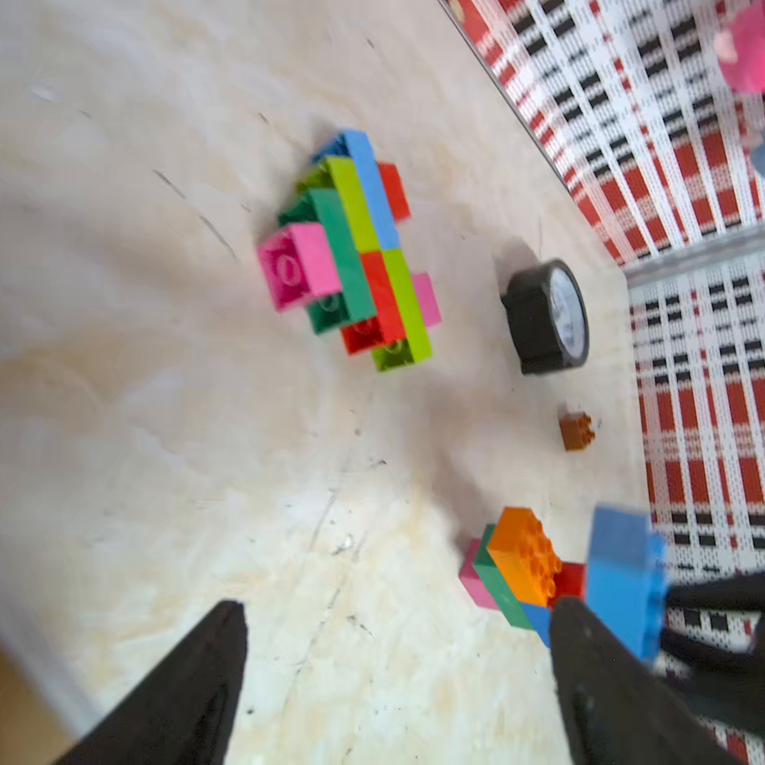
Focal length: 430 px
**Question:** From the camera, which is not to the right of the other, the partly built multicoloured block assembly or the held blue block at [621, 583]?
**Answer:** The partly built multicoloured block assembly

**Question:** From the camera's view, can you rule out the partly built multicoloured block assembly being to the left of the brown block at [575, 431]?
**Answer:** No

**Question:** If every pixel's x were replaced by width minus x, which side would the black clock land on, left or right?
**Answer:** Left

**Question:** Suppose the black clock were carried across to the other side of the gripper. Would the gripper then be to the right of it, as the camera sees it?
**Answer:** Yes

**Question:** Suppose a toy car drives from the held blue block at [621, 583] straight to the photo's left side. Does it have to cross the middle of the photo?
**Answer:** Yes

